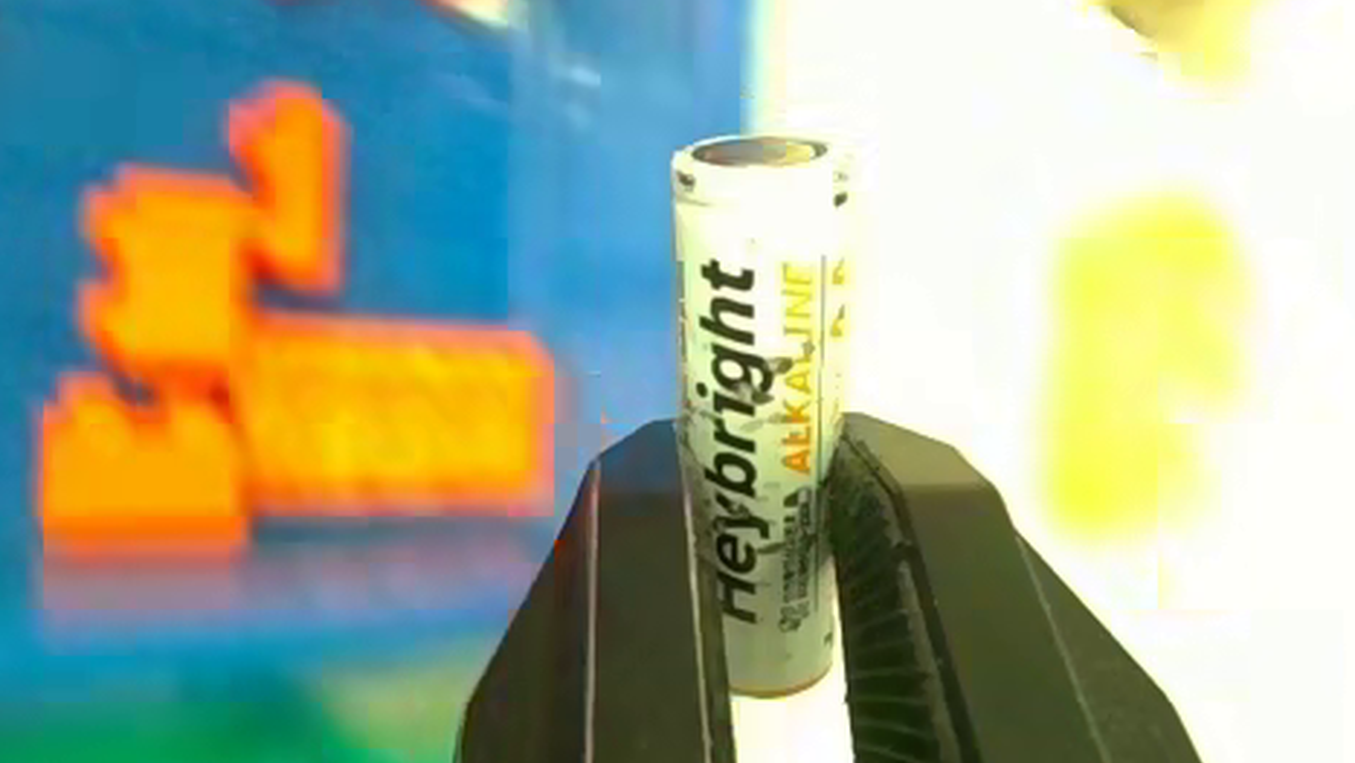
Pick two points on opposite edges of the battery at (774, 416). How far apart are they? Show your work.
Real size ≈ 1.2 cm
Endpoints: (683, 416), (842, 416)
Size in the image = 842 - 683 = 159 px
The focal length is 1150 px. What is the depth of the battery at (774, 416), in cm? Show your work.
Depth = focal length · real size / size in the image = 1150 · 1.2 / 159 = 8.7 cm
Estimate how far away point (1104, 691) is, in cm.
6.4
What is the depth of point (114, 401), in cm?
18.7
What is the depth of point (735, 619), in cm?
9.5
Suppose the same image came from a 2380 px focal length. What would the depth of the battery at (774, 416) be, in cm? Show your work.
Depth = focal length · real size / size in the image = 2380 · 1.2 / 159 = 18.0 cm
